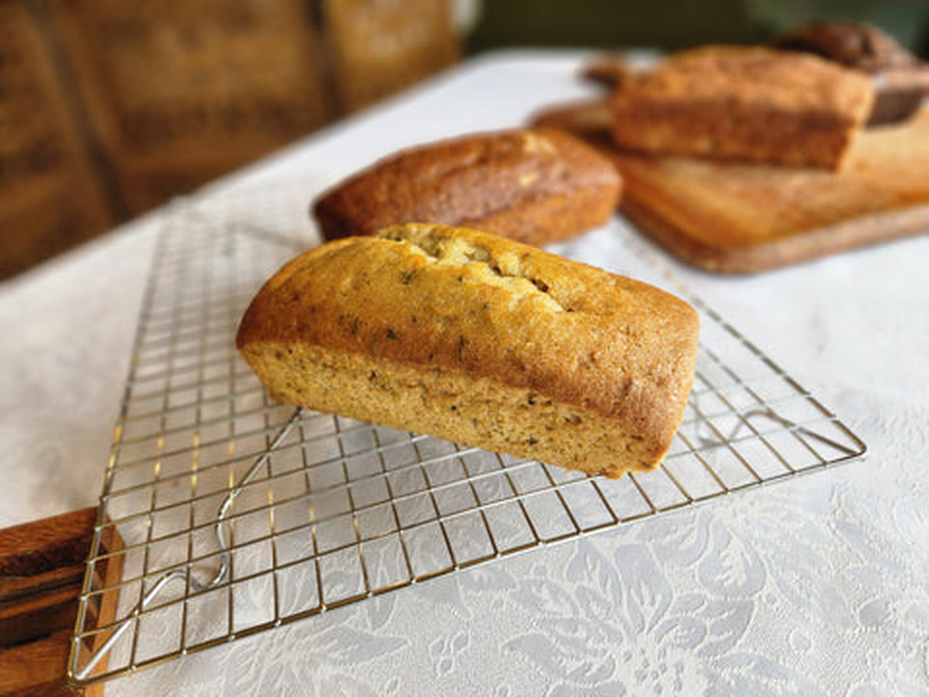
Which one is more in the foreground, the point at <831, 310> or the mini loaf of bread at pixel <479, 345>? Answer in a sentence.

Pretty sure it's the mini loaf of bread at pixel <479, 345>.

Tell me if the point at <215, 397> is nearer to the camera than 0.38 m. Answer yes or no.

yes

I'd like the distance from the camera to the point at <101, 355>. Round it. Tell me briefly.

Close to 0.32 m.

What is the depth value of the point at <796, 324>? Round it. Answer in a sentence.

It's 0.32 m away.

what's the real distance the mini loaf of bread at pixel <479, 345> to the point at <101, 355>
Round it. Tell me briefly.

Around 0.19 m.

